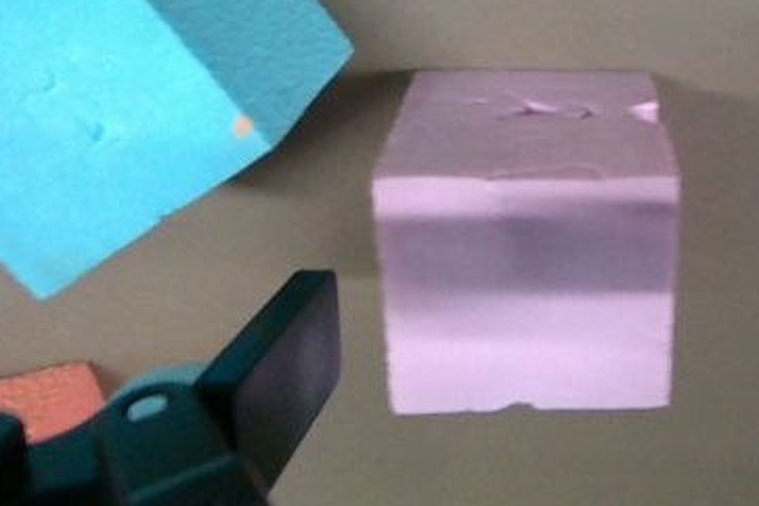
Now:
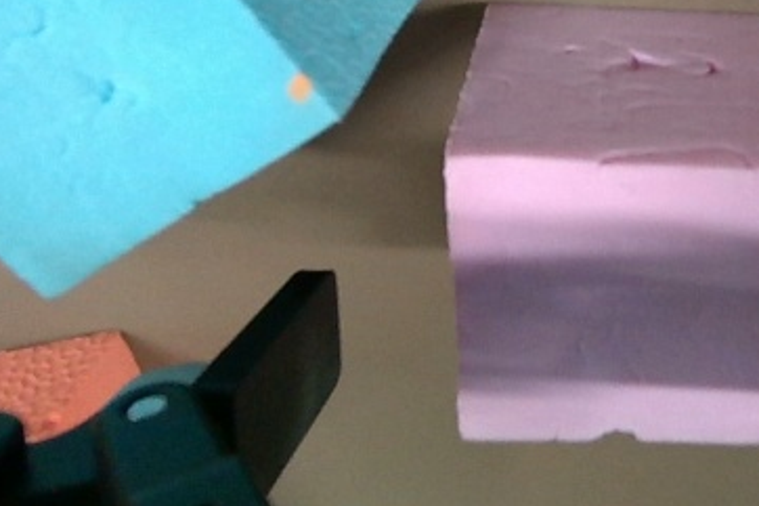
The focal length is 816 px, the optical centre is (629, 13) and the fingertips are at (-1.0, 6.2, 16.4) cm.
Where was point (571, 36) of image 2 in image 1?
[479, 92]
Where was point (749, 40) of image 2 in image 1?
[621, 91]
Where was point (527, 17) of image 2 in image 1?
[447, 79]
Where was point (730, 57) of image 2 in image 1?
[603, 104]
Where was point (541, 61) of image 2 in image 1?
[454, 111]
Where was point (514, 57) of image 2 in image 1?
[433, 109]
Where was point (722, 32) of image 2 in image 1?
[600, 85]
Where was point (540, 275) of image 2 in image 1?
[449, 272]
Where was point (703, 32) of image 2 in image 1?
[585, 86]
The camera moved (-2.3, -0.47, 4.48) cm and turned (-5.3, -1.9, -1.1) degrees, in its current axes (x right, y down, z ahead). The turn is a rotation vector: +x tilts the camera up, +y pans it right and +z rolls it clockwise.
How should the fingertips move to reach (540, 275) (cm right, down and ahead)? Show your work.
Same point in image 1: (449, 272)
Lens distortion: small
With the camera's turn undone = (449, 272) rotated by (5.3, 1.9, 1.1) degrees = (477, 187)
Disparity in y = 187 - 275 = -88 px
Pixels from centre = 187 - 13 = 174 px
Depth = (focal length * move down - pixels from centre * move ahead) / disparity = (816 * (-0.47) - 174 * 4.48) / (-88) = (-383.52 - 779.52) / (-88) = -1163.04 / (-88) = 13.2 cm
Right of the camera = (x - centre x) * depth / focal length = (540 - 629) * 13.2 / 816 = -1.4 cm
Down from the camera = (y - centre y) * depth / focal length = (275 - 13) * 13.2 / 816 = 4.2 cm
Offset = (right, down, depth) - fingertips = (-1.4, 4.2, 13.2) - (-1.0, 6.2, 16.4) = (-0.4, -2.0, -3.2) cm
Would closing now pinch that exact spot? no
